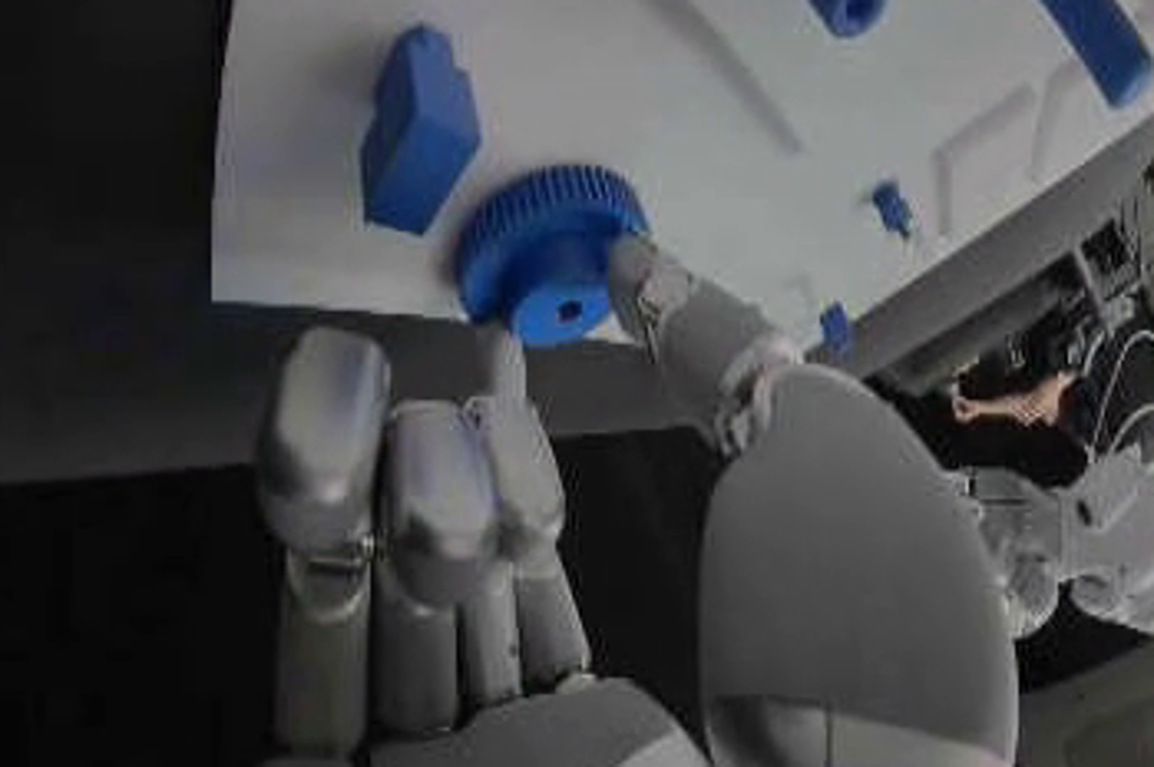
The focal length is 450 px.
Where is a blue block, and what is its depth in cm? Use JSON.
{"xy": [424, 133], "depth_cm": 5.9}
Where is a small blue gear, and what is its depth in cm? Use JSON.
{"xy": [534, 256], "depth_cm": 11.9}
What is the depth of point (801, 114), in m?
0.10
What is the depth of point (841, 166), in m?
0.14
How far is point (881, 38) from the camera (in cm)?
8.9
